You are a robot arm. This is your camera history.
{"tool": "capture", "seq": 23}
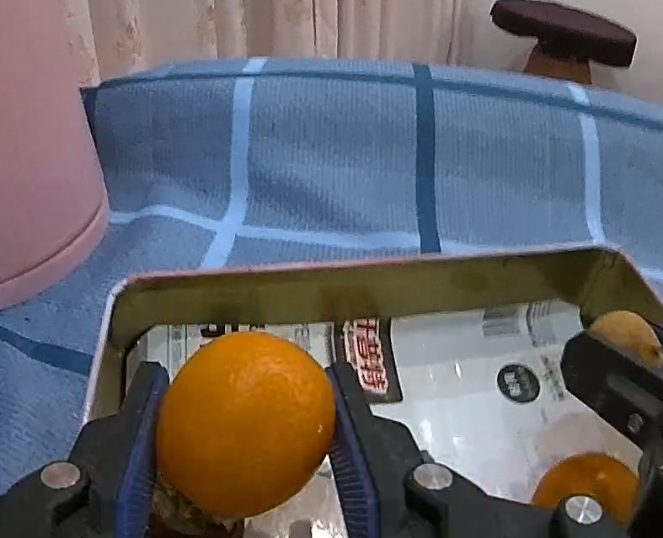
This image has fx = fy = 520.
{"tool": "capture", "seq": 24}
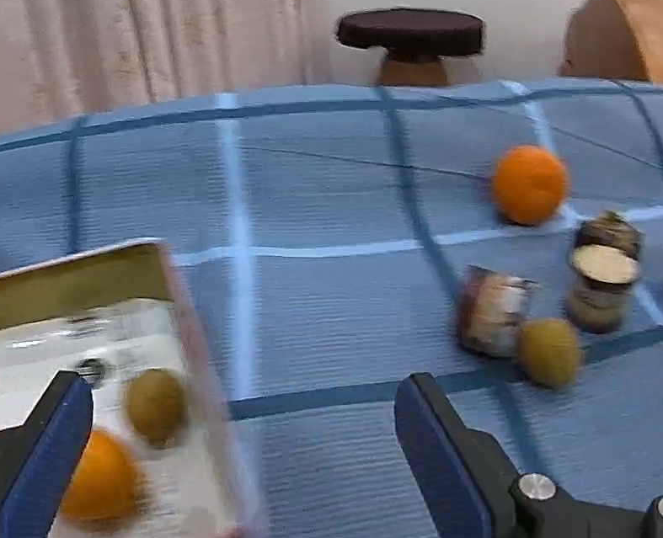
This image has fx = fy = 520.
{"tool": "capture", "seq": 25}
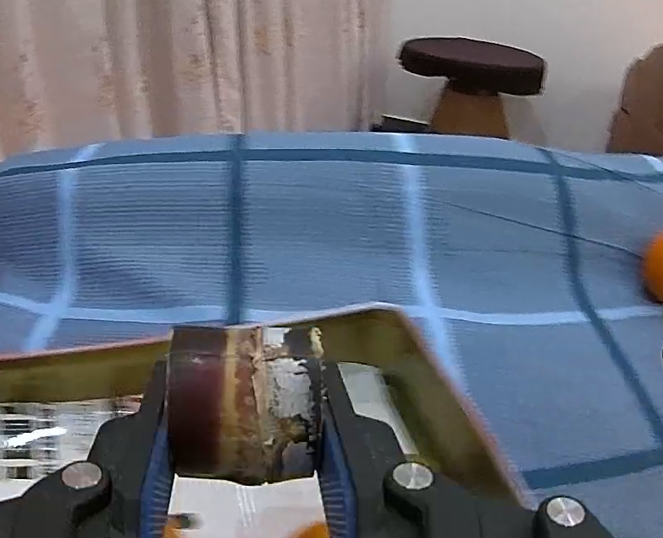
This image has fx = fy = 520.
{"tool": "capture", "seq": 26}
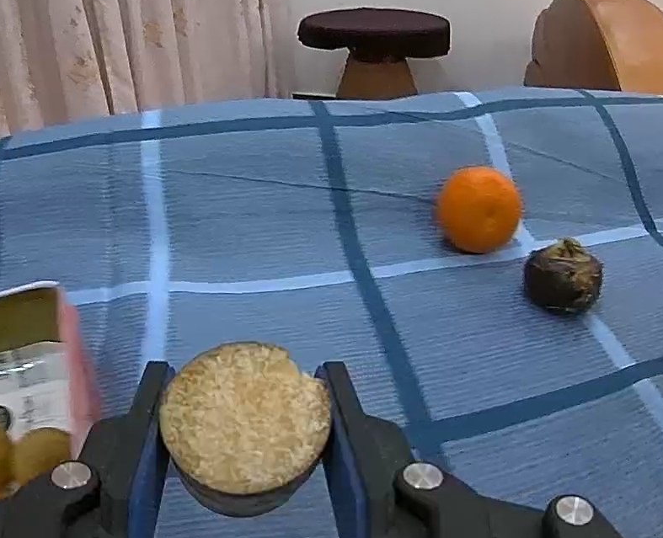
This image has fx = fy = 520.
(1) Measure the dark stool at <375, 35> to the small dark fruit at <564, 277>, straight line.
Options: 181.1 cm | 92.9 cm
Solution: 181.1 cm
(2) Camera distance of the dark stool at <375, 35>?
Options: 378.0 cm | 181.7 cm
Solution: 181.7 cm
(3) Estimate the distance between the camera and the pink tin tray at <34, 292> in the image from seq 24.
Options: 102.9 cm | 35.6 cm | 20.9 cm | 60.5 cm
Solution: 20.9 cm
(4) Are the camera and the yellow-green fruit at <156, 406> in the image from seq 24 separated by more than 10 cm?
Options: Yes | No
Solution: Yes
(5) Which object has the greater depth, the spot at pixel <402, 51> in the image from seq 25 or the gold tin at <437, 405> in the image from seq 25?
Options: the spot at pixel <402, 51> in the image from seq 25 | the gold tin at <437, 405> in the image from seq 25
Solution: the spot at pixel <402, 51> in the image from seq 25
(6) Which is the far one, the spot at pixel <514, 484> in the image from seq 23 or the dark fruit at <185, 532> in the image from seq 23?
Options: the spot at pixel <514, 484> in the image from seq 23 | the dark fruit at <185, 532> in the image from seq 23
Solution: the spot at pixel <514, 484> in the image from seq 23
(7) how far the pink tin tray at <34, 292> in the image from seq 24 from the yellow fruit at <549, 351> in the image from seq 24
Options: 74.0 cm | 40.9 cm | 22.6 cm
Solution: 22.6 cm
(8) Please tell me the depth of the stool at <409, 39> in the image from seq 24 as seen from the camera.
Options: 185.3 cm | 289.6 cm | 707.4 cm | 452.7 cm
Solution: 185.3 cm
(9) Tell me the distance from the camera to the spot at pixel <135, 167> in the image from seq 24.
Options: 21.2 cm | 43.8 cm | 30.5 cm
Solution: 30.5 cm
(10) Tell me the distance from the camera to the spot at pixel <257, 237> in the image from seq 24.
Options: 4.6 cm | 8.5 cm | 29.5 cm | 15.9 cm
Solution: 29.5 cm
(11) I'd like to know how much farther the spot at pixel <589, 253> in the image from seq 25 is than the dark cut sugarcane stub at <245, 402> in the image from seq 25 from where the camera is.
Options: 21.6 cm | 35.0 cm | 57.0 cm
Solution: 21.6 cm
